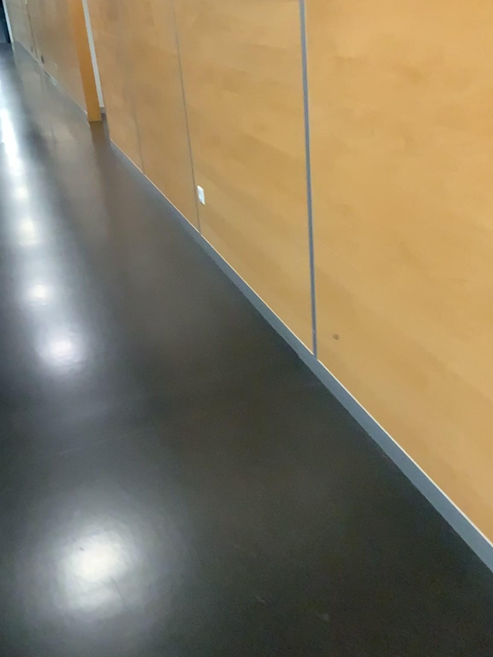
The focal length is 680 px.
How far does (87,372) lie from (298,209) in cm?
109

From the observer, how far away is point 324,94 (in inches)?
79.7

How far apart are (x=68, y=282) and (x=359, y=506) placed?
7.38 ft

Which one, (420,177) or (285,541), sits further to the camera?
(285,541)

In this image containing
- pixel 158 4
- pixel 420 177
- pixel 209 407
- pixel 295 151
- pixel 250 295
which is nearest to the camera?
pixel 420 177

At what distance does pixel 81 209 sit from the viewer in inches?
192

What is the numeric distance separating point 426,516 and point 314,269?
94 centimetres

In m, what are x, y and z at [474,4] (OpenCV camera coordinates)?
(0.45, -0.64, 1.30)

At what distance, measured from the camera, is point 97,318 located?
323cm

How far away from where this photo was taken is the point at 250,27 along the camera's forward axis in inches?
97.7

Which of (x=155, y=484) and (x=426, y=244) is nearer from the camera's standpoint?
(x=426, y=244)

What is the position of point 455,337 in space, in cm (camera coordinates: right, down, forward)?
(51, 2, 165)

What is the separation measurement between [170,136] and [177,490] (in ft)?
8.44

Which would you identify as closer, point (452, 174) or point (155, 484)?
point (452, 174)

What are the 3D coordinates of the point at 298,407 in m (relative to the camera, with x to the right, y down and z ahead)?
(0.19, 0.28, 2.45)

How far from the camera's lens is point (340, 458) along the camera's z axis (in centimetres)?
217

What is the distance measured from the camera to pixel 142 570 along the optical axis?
1825mm

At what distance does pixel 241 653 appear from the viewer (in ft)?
5.19

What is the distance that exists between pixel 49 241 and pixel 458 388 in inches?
127

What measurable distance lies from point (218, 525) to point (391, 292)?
32.4 inches

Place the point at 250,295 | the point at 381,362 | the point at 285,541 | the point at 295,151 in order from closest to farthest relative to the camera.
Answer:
the point at 285,541 → the point at 381,362 → the point at 295,151 → the point at 250,295

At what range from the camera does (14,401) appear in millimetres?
2618

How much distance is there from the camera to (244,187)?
117 inches
